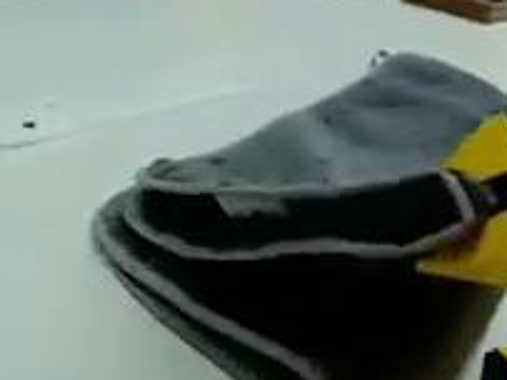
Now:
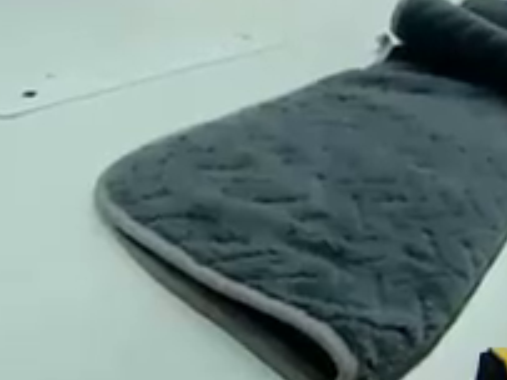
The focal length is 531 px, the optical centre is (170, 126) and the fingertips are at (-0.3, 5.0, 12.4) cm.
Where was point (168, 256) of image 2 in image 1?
[162, 291]
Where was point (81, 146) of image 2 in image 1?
[79, 179]
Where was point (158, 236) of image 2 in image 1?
[154, 272]
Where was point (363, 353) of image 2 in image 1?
out of view
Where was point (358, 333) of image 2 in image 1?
[342, 371]
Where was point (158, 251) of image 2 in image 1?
[153, 286]
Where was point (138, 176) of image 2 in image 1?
[135, 211]
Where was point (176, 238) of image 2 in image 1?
[171, 275]
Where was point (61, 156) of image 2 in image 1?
[59, 188]
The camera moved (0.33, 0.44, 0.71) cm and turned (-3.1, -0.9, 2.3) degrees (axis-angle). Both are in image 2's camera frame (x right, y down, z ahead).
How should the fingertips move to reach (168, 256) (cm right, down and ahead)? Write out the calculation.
Same point in image 1: (162, 291)
Lens distortion: small
Corrected for the turn = (162, 291) rotated by (3.1, 0.9, -2.3) degrees = (176, 260)
Parallax in x = 176 - 168 = 8 px, too small to triangulate
Depth by eye ≈ 19.9 cm
Right of the camera = (x - centre x) * depth / focal length = (168 - 170) * 19.9 / 531 = -0.1 cm
Down from the camera = (y - centre y) * depth / focal length = (256 - 126) * 19.9 / 531 = 4.9 cm
From the fingertips = (right, down, depth) - fingertips = (-0.1, 4.9, 19.9) - (-0.3, 5.0, 12.4) = (0.2, -0.1, 7.5) cm
Between the fingers? no
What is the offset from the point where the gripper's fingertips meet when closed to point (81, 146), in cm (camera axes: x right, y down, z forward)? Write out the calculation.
Same point in image 1: (79, 179)
Lens distortion: small
Corrected for the turn = (79, 179) rotated by (3.1, 0.9, -2.3) degrees = (90, 153)
Parallax in x = 90 - 81 = 9 px, too small to triangulate
Depth by eye ≈ 30.0 cm
Right of the camera = (x - centre x) * depth / focal length = (81 - 170) * 30.0 / 531 = -5.0 cm
Down from the camera = (y - centre y) * depth / focal length = (146 - 126) * 30.0 / 531 = 1.1 cm
From the fingertips = (right, down, depth) - fingertips = (-5.0, 1.1, 30.0) - (-0.3, 5.0, 12.4) = (-4.7, -3.9, 17.6) cm
Between the fingers? no
